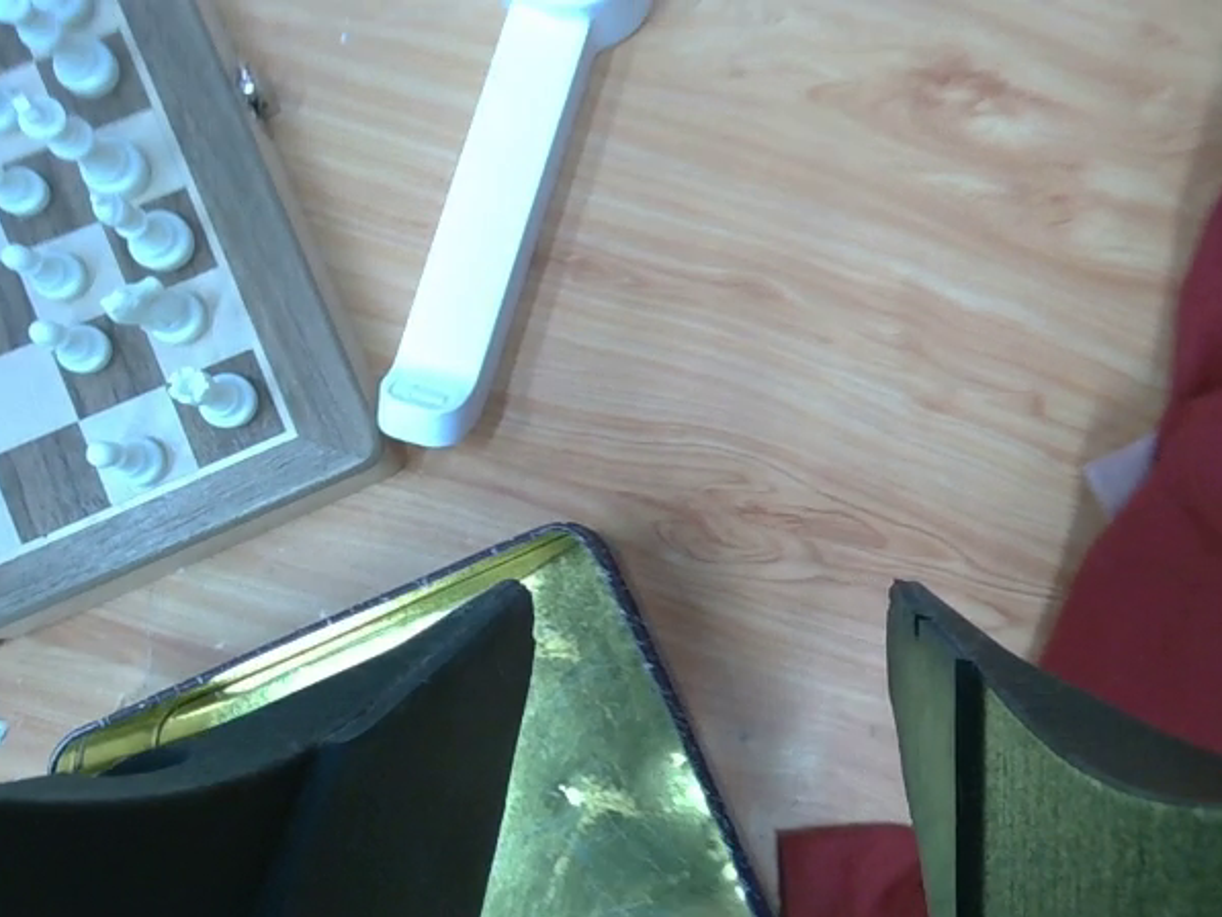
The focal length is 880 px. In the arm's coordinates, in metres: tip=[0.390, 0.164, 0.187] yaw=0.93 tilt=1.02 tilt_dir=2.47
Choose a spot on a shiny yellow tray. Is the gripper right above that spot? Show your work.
Shiny yellow tray: at (621, 895)
Spot straight below the gripper: (705, 610)
Gap right in the image ~ -0.028 m
Gap up in the image ~ -0.097 m
Image right, in the arm's axes = (cos(yaw), sin(yaw)) = (cos(0.93), sin(0.93)) = (0.598, 0.802)
Image up, in the arm's axes = (-sin(yaw), cos(yaw)) = (-0.802, 0.598)
Move = gap right * image right + gap up * image up = -0.028 * (0.598, 0.802) + (-0.097) * (-0.802, 0.598) = (0.061, -0.080) m
Goal = tip + move = (0.390, 0.164) + (0.061, -0.080) = (0.451, 0.084) m
Length of the move = sqrt(0.061**2 + (-0.080)**2) = 0.101 m
Lined up (within 0.02 m)? 0.101 >= 0.02, so no
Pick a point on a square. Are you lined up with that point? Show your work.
Square: at (13, 387)
Spot straight below the gripper: (705, 610)
Gap right in the image ~ -0.227 m
Gap up in the image ~ 0.070 m
Image right, in the arm's axes = (cos(yaw), sin(yaw)) = (cos(0.93), sin(0.93)) = (0.598, 0.802)
Image up, in the arm's axes = (-sin(yaw), cos(yaw)) = (-0.802, 0.598)
Move = gap right * image right + gap up * image up = -0.227 * (0.598, 0.802) + 0.070 * (-0.802, 0.598) = (-0.192, -0.140) m
Goal = tip + move = (0.390, 0.164) + (-0.192, -0.140) = (0.198, 0.024) m
Length of the move = sqrt((-0.192)**2 + (-0.140)**2) = 0.238 m
Lined up (within 0.02 m)? 0.238 >= 0.02, so no
